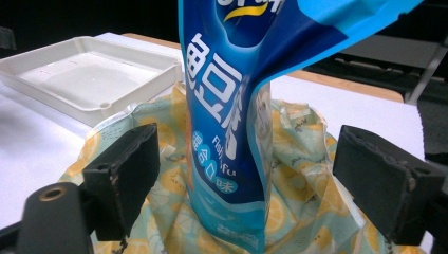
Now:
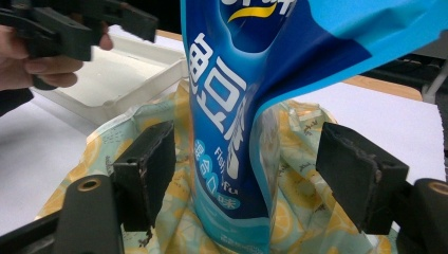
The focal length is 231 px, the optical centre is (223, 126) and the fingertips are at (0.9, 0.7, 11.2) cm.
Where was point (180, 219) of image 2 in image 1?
[177, 213]
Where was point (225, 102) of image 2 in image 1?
[222, 93]
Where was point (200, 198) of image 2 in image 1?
[197, 190]
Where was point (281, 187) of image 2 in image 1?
[274, 183]
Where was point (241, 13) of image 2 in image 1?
[236, 12]
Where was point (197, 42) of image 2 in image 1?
[194, 42]
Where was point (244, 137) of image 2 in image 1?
[242, 117]
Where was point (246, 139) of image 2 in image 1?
[244, 119]
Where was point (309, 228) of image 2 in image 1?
[301, 218]
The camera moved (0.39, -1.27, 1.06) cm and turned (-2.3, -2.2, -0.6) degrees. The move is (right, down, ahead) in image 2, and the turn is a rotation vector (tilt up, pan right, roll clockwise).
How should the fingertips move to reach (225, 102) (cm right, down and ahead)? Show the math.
In image 1: (222, 93)
Lens distortion: small
Without the rotation = (222, 93) rotated by (2.3, 2.2, 0.6) degrees = (231, 83)
Parallax in y = 83 - 102 = -19 px
Pixels from centre = 83 - 126 = -43 px
Depth = (focal length * move down - pixels from centre * move ahead) / parallax = (231 * (-1.27) - (-43) * 1.06) / (-19) = (-293.37 - (-45.58)) / (-19) = -247.79 / (-19) = 13.0 cm
Right of the camera = (x - centre x) * depth / focal length = (225 - 223) * 13.0 / 231 = 0.1 cm
Down from the camera = (y - centre y) * depth / focal length = (102 - 126) * 13.0 / 231 = -1.4 cm
From the fingertips = (right, down, depth) - fingertips = (0.1, -1.4, 13.0) - (0.9, 0.7, 11.2) = (-0.8, -2.1, 1.8) cm
If I closed now, would that point be between the fingertips? no
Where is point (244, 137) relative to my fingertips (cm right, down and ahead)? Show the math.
In image 1: (242, 117)
Lens distortion: small
Without the rotation = (242, 117) rotated by (2.3, 2.2, 0.6) degrees = (251, 108)
Parallax in y = 108 - 137 = -29 px
Pixels from centre = 108 - 126 = -18 px
Depth = (focal length * move down - pixels from centre * move ahead) / parallax = (231 * (-1.27) - (-18) * 1.06) / (-29) = (-293.37 - (-19.08)) / (-29) = -274.29 / (-29) = 9.5 cm
Right of the camera = (x - centre x) * depth / focal length = (244 - 223) * 9.5 / 231 = 0.9 cm
Down from the camera = (y - centre y) * depth / focal length = (137 - 126) * 9.5 / 231 = 0.5 cm
From the fingertips = (right, down, depth) - fingertips = (0.9, 0.5, 9.5) - (0.9, 0.7, 11.2) = (0.0, -0.2, -1.7) cm
If I closed now, would that point be between the fingertips? yes
